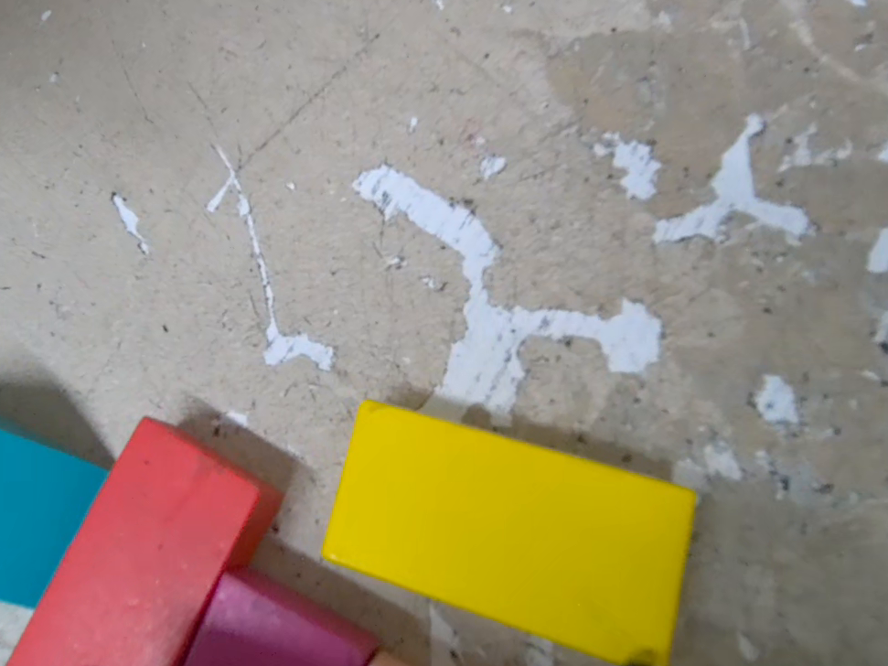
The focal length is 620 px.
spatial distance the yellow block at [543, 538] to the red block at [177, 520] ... 7 centimeters
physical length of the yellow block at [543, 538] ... 6 centimeters
